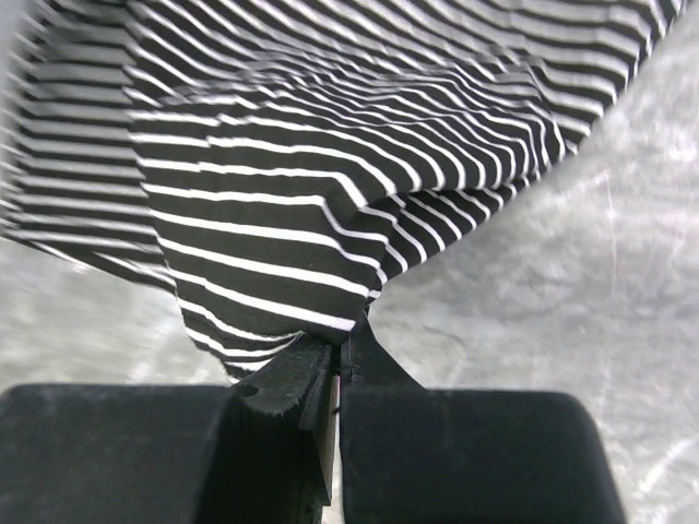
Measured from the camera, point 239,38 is 22 centimetres away.
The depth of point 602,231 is 23 centimetres.
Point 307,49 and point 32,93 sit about 14 centimetres from each other.
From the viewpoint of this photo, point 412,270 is 24 centimetres away.
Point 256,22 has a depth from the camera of 22 centimetres.
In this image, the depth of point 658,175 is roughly 23 centimetres.
